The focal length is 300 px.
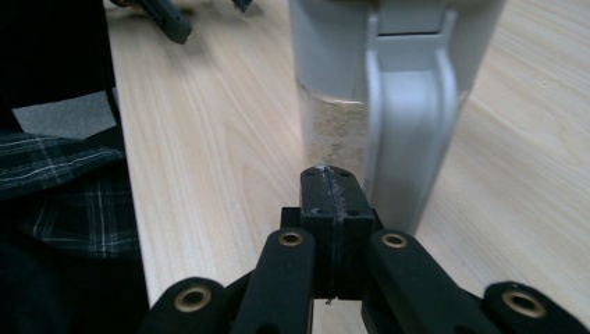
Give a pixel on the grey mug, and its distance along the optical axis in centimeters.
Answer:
(400, 84), 8.7 centimeters

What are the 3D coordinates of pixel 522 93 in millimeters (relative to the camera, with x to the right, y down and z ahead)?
(157, -51, 206)

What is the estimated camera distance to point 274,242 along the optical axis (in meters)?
0.070

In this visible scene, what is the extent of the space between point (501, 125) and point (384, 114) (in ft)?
0.487

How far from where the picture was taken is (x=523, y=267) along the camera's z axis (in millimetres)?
137

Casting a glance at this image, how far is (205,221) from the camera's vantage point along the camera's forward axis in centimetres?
16.7

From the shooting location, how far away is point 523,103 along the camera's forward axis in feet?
0.658

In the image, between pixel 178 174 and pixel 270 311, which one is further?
pixel 178 174

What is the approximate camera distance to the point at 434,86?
85 mm

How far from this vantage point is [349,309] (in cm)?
12.5

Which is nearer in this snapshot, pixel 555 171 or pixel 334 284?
pixel 334 284

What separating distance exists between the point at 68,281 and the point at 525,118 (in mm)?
350

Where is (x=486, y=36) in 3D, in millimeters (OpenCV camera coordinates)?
(54, -37, 84)

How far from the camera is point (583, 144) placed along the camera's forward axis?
176mm

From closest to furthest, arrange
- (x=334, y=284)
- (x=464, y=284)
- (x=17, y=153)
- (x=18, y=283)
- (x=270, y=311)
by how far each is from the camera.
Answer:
(x=270, y=311)
(x=334, y=284)
(x=464, y=284)
(x=18, y=283)
(x=17, y=153)

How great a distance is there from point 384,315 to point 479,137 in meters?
0.161

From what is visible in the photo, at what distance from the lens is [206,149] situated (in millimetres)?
201

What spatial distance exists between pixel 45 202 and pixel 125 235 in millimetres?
74
